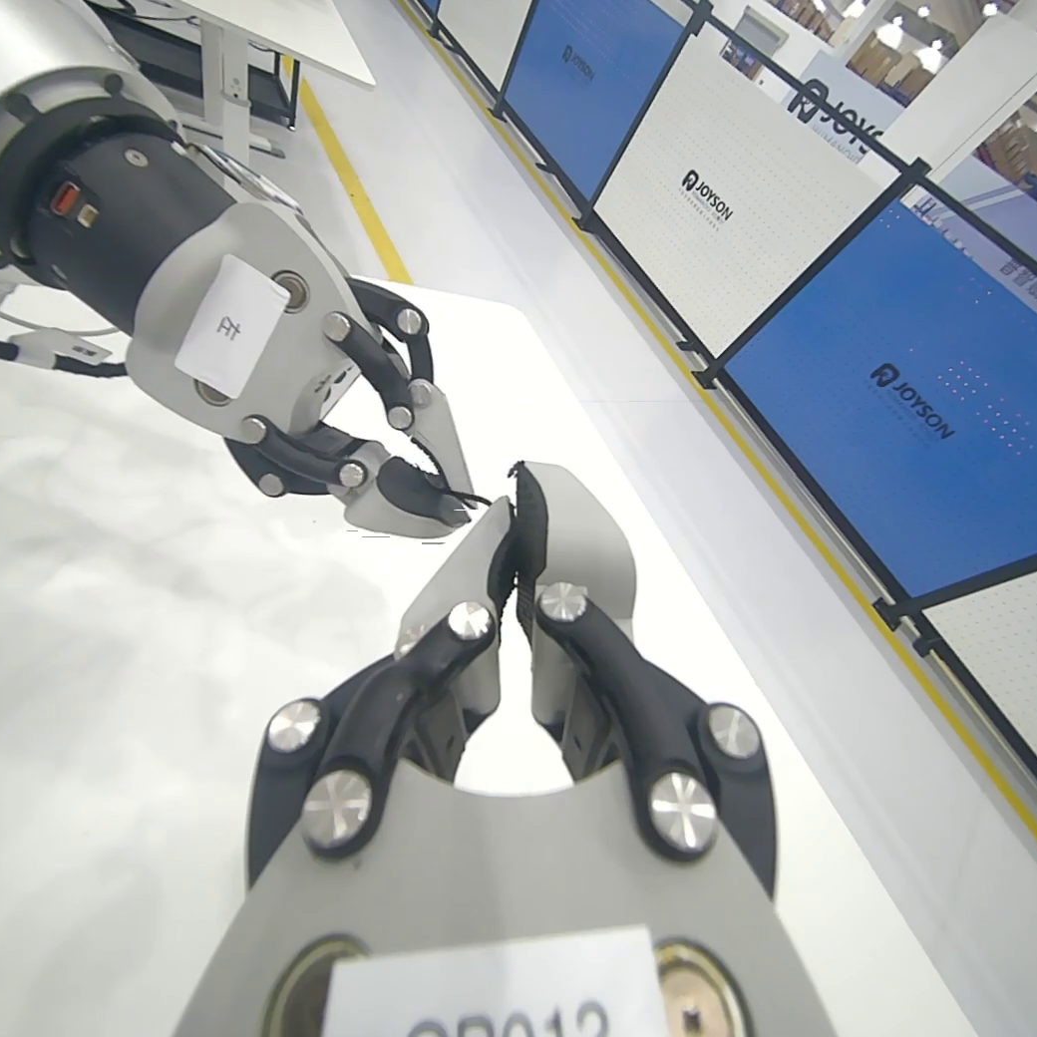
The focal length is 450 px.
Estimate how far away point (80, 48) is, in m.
0.120
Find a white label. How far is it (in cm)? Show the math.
Pixel: (235, 319)
Endpoints: (205, 383), (259, 272)
Span in the image = sqrt((259 - 205)^2 + (383 - 272)^2) = 123 px
True span ≈ 3.9 cm
Distance from the camera = focal length * true span / span in the image = 450 * 3.9 / 123 = 14.3 cm
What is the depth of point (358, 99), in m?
2.351
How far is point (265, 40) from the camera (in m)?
0.963
